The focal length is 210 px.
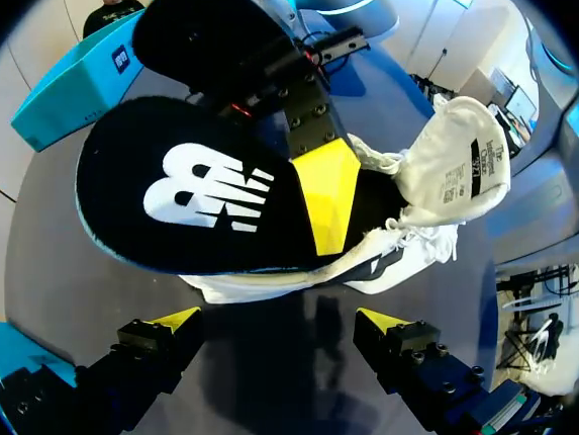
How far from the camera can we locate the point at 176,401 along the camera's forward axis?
13.1 centimetres

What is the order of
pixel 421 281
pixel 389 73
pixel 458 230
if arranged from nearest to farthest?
pixel 421 281
pixel 458 230
pixel 389 73

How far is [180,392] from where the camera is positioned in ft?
0.45

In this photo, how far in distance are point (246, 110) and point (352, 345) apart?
0.21m

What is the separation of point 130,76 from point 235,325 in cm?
49.6

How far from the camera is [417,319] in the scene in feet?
0.62

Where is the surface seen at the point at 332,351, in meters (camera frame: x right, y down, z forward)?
(0.043, 0.127, 0.172)

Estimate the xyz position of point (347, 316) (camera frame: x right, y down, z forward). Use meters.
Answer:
(0.057, 0.094, 0.186)

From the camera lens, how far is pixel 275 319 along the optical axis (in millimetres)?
179

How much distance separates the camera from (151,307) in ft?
0.54

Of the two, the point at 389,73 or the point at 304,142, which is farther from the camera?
the point at 389,73

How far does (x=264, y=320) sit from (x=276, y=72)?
0.616 feet

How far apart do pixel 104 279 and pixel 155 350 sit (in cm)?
19.7

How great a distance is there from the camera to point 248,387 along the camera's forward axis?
150mm

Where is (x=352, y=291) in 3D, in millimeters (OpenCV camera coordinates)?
(62, 72, 195)

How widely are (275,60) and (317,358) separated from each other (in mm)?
228

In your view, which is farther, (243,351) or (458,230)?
(458,230)

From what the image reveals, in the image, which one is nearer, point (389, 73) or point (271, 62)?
point (271, 62)

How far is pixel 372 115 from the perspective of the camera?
0.967 feet

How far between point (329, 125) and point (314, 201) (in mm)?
31

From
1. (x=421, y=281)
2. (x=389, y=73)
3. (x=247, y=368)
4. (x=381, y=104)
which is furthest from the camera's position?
(x=389, y=73)

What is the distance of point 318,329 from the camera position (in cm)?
17.9

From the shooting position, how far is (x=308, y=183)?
79 mm
